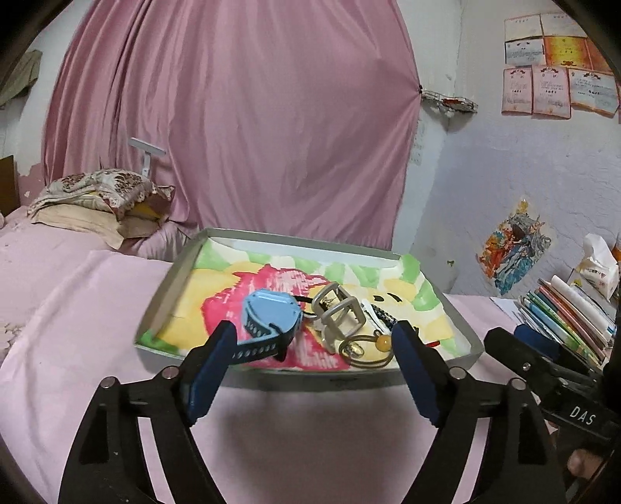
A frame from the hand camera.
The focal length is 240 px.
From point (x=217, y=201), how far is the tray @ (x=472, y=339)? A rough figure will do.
120 centimeters
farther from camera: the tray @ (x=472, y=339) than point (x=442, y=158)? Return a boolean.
false
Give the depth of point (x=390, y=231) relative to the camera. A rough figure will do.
133 centimeters
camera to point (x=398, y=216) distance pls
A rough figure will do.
132 centimeters
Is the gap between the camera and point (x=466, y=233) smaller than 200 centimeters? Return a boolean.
true
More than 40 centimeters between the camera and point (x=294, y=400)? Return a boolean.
false
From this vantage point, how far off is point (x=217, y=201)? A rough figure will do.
114 centimeters
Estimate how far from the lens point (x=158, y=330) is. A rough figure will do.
18 centimeters
